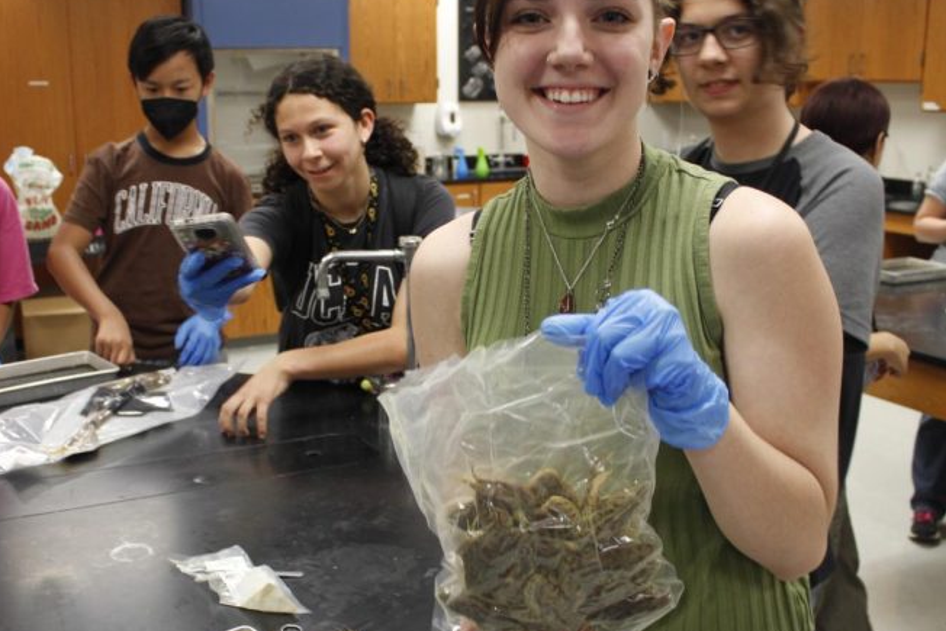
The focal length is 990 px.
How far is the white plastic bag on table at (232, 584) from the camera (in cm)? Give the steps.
Endpoints: (172, 560), (309, 611)
True span ≈ 19.0 cm
Span in the image = √((309 - 172)² + (611 - 560)²) = 146 px
Distance = focal length · true span / span in the image = 990 · 19.0 / 146 = 128.8 cm
